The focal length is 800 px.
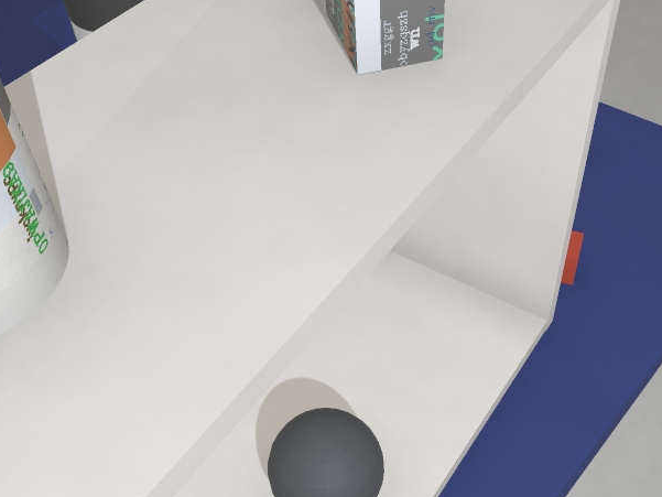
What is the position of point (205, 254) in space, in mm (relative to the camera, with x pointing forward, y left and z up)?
(264, 42, -2)

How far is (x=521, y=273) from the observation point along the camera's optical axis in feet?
1.798

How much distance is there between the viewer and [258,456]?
19.76 inches

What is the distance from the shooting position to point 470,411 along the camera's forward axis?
1.689 feet

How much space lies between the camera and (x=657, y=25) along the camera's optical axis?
2036 mm

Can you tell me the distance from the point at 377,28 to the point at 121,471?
0.196 meters

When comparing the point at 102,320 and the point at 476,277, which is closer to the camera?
the point at 102,320

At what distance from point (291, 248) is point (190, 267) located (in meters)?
0.034

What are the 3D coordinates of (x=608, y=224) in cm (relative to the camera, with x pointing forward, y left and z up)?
(64.1, -22.4, 1.9)

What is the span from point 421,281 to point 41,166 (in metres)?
0.347

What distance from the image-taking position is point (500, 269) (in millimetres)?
558

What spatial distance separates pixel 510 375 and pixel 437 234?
11.3 cm

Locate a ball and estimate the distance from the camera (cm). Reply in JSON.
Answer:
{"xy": [325, 467], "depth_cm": 42.4}

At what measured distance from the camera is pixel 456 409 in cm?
51.7

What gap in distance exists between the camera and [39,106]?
1.086 ft

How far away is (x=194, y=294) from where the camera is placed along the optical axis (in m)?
0.252
